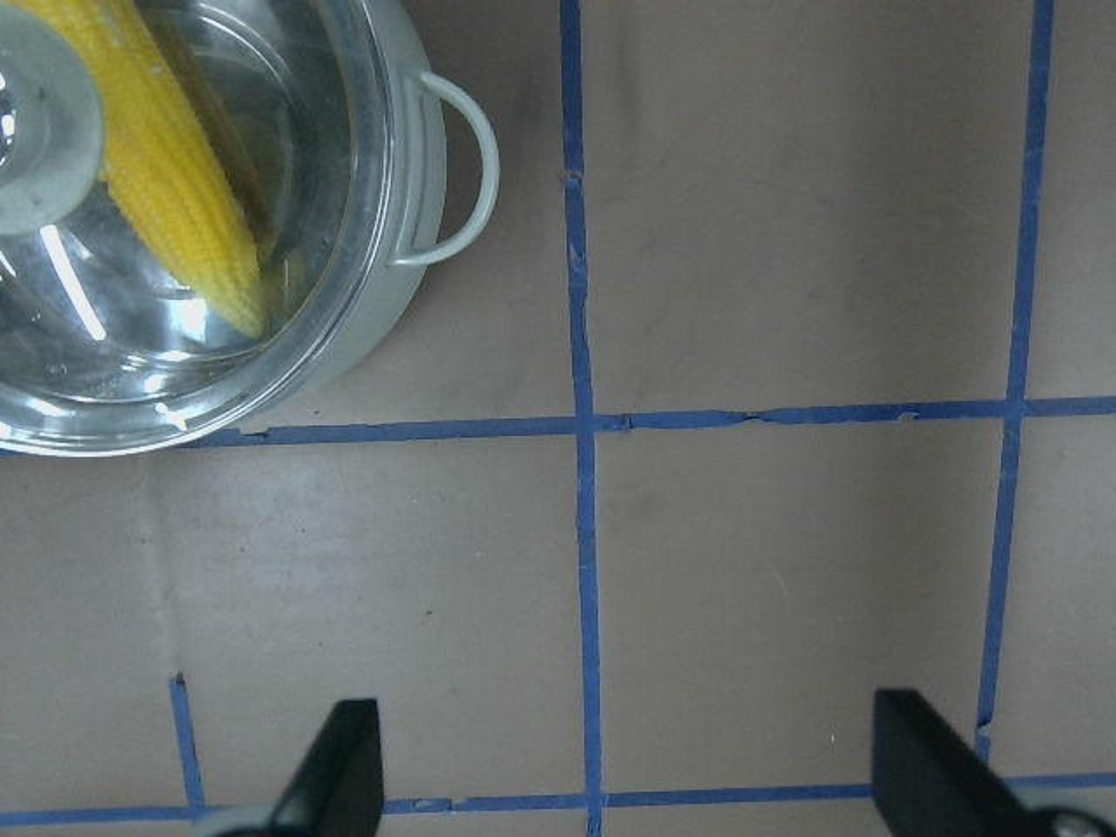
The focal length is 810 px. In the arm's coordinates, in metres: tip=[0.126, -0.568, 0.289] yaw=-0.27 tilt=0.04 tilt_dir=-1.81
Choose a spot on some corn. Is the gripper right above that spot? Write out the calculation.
Corn: at (176, 157)
Going straight down, the gripper lands at: (583, 443)
Error right in the image: about -0.163 m
Error up in the image: about 0.140 m
Image right, in the arm's axes = (cos(yaw), sin(yaw)) = (cos(-0.27), sin(-0.27)) = (0.964, -0.267)
Image up, in the arm's axes = (-sin(yaw), cos(yaw)) = (0.267, 0.964)
Move = error right * image right + error up * image up = -0.163 * (0.964, -0.267) + 0.140 * (0.267, 0.964) = (-0.120, 0.178) m
New position = tip + move = (0.126, -0.568) + (-0.120, 0.178) = (0.006, -0.390) m
Distance to move = sqrt((-0.120)^2 + 0.178^2) = 0.215 m
Lined up (within 0.02 m)? 0.215 >= 0.02, so no
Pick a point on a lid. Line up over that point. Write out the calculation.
Lid: at (107, 340)
Going straight down, the gripper lands at: (583, 443)
Error right in the image: about -0.220 m
Error up in the image: about 0.066 m
Image right, in the arm's axes = (cos(yaw), sin(yaw)) = (cos(-0.27), sin(-0.27)) = (0.964, -0.267)
Image up, in the arm's axes = (-sin(yaw), cos(yaw)) = (0.267, 0.964)
Move = error right * image right + error up * image up = -0.220 * (0.964, -0.267) + 0.066 * (0.267, 0.964) = (-0.194, 0.122) m
New position = tip + move = (0.126, -0.568) + (-0.194, 0.122) = (-0.068, -0.446) m
Distance to move = sqrt((-0.194)^2 + 0.122^2) = 0.229 m
Lined up before the move (within 0.02 m)? 0.229 >= 0.02, so no
